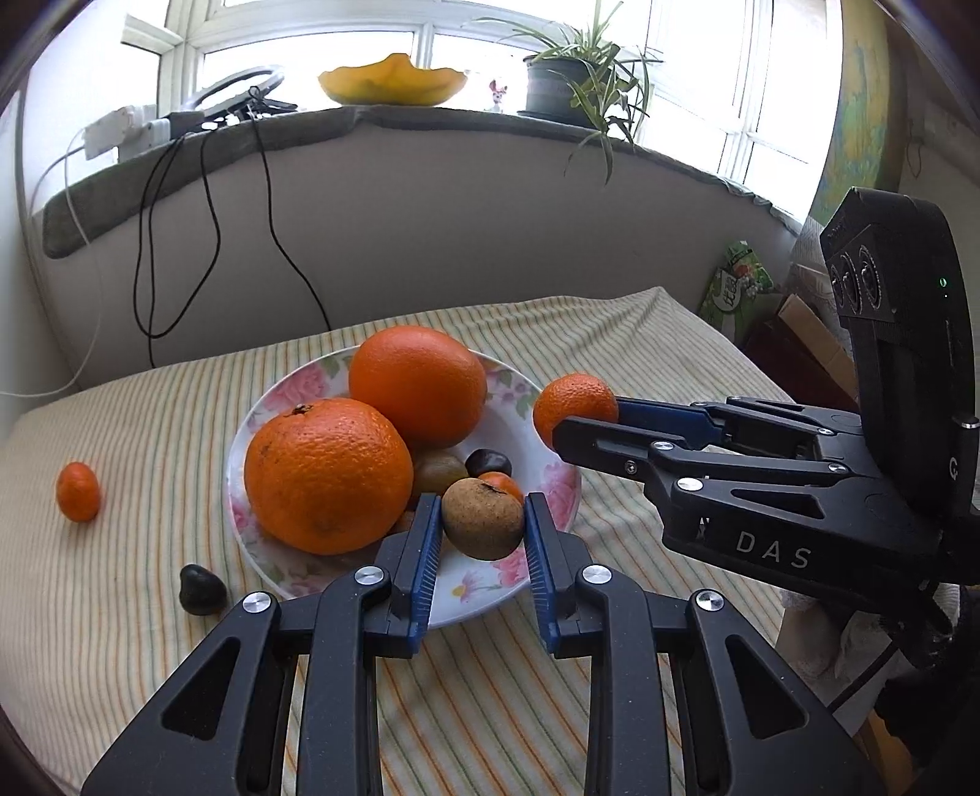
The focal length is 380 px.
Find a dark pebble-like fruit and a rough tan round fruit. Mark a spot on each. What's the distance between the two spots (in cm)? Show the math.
Dark pebble-like fruit: at (202, 595), depth: about 11.8 cm
Rough tan round fruit: at (481, 518), depth: about 10.5 cm
Gap across the image: about 13.6 cm
Depth gap = 11.8 - 10.5 = 1.3 cm
Straight-line distance = sqrt(gap across the image^2 + depth gap^2) = sqrt(13.6^2 + 1.3^2) = 13.7 cm
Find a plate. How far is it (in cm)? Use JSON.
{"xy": [471, 587], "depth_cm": 13.6}
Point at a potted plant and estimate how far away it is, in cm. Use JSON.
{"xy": [580, 89], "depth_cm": 29.3}
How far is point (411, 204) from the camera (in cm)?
38.0
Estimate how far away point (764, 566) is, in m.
0.063
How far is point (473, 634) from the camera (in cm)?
14.0
